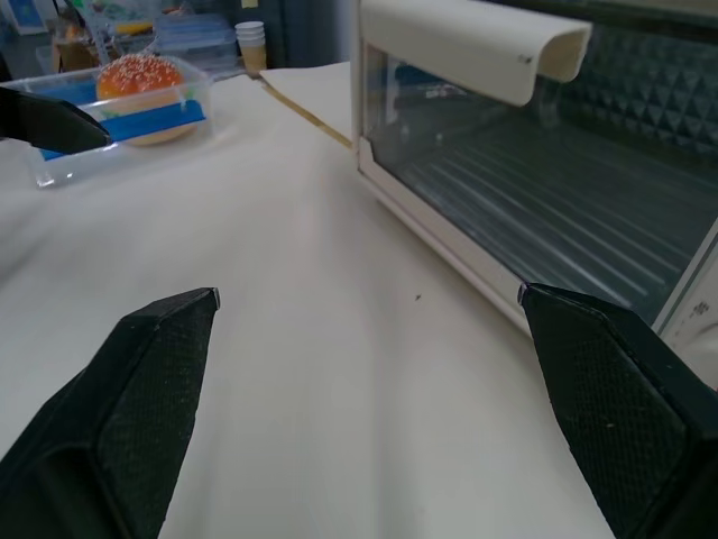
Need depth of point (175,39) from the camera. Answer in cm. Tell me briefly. The camera is 104.3 cm from point (175,39).
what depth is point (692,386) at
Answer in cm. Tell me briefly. Approximately 6.1 cm.
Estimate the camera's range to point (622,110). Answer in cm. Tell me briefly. Around 33.8 cm.
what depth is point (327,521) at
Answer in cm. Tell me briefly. 18.0 cm from the camera.
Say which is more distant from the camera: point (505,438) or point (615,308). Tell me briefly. Looks like point (505,438).
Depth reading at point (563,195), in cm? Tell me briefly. Point (563,195) sits about 30.9 cm away.
